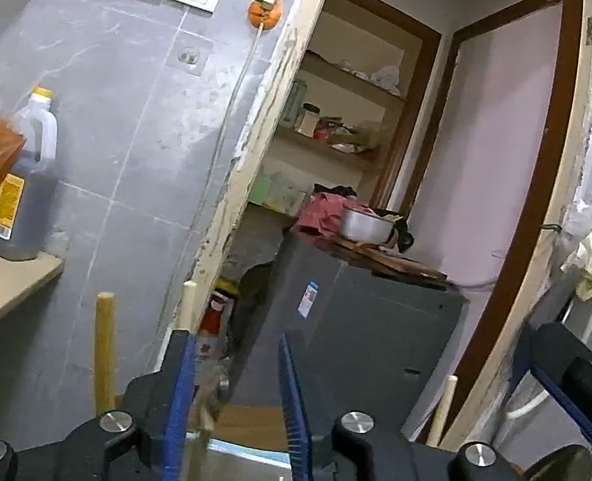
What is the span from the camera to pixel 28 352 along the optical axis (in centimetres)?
61.7

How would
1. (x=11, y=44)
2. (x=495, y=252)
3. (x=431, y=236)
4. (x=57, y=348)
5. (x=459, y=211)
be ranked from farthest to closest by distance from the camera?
(x=431, y=236)
(x=459, y=211)
(x=495, y=252)
(x=57, y=348)
(x=11, y=44)

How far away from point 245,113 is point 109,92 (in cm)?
22.3

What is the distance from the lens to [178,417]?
8.3 cm

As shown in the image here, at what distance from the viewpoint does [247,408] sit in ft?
1.27

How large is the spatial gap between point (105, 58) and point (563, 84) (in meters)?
1.09

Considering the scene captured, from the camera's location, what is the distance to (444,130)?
1.83m

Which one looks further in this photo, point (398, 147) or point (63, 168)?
point (398, 147)

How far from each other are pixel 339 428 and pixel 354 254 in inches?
50.70

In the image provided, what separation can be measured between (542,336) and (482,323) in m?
0.94

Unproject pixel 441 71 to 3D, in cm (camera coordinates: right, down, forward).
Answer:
(78.2, -86.4, 195.5)

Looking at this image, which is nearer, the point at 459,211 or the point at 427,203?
the point at 459,211

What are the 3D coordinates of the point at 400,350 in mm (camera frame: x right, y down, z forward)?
(329, 337, 1235)

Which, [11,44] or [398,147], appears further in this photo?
[398,147]

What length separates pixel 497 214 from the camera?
4.258 ft

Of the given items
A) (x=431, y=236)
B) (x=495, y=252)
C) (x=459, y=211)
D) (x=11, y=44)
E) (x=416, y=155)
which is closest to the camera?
(x=11, y=44)

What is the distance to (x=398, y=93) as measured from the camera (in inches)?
80.14

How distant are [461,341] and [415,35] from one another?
1.57m

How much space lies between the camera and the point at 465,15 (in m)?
1.82

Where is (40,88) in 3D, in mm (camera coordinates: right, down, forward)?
(-371, -229, 503)

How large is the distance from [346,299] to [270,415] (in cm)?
75.5

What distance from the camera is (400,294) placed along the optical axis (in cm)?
119.2

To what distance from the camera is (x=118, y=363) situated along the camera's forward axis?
0.66 meters
